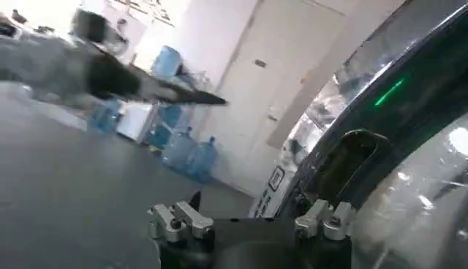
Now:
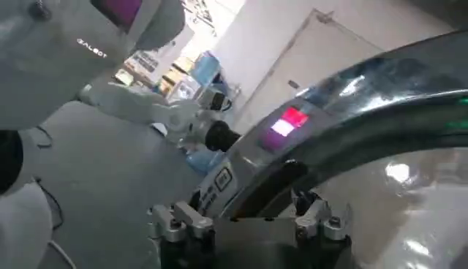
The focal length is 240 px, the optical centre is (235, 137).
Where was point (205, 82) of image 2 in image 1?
[168, 76]
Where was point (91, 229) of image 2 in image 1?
[26, 257]
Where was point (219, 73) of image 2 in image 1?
[181, 65]
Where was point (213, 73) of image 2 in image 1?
[175, 66]
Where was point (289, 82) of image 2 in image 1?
[255, 61]
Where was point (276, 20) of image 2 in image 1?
out of view
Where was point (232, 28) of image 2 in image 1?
[187, 15]
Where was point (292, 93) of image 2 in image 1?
[262, 71]
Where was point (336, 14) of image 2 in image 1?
out of view
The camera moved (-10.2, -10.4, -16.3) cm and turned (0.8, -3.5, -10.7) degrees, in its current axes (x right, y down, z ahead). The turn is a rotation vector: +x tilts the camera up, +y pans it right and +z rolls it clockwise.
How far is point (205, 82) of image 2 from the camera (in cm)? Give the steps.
In image 1: (168, 76)
Lens distortion: small
With the camera's turn undone = (168, 76) rotated by (-0.8, 3.5, 10.7) degrees = (196, 71)
Parallax in y = 71 - 82 = -11 px
Pixels from centre = 71 - 137 = -66 px
Depth = (focal length * move down - pixels from centre * move ahead) / parallax = (240 * (-10.4) - (-66) * (-16.3)) / (-11) = (-2496 - 1075.8) / (-11) = -3571.8 / (-11) = 324.7 cm
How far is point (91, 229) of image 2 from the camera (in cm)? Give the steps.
In image 1: (26, 257)
Lens distortion: small
With the camera's turn undone = (26, 257) rotated by (-0.8, 3.5, 10.7) degrees = (32, 217)
Parallax in x = 32 - 91 = -59 px
Pixels from centre = 32 - 235 = -203 px
Depth = (focal length * move right - pixels from centre * move ahead) / parallax = (240 * (-10.2) - (-203) * (-16.3)) / (-59) = (-2448 - 3308.9) / (-59) = -5756.9 / (-59) = 97.6 cm
